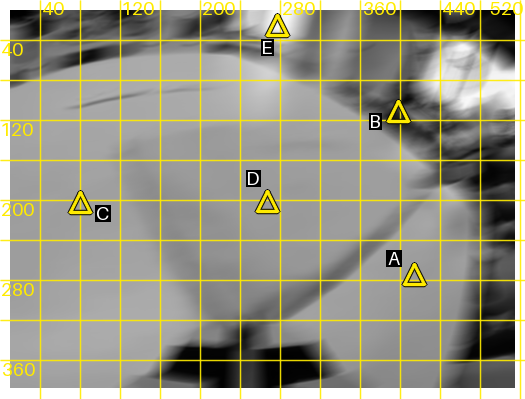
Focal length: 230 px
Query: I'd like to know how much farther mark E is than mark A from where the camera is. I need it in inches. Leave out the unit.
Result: 153.2
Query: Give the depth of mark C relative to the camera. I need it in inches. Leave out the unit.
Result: 6.0
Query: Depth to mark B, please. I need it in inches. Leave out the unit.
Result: 29.0
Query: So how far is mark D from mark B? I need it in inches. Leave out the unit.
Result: 32.4
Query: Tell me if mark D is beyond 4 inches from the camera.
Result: Yes
